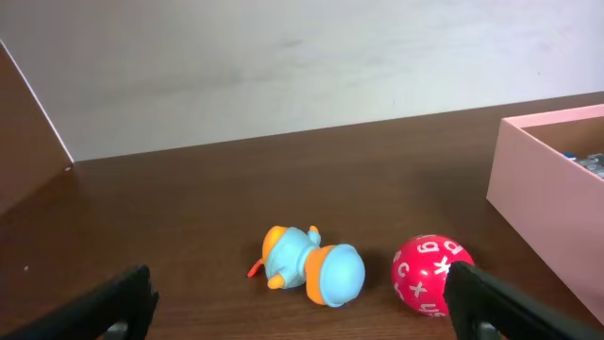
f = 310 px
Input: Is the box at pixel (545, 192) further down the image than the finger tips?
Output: No
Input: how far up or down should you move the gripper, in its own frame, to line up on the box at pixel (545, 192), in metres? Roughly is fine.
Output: Down 0.06 m
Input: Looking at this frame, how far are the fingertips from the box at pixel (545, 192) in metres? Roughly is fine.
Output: ~0.27 m
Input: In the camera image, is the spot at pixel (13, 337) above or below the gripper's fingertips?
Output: Below
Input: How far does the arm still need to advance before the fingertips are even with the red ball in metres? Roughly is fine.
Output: ~0.11 m
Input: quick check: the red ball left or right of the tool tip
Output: Right
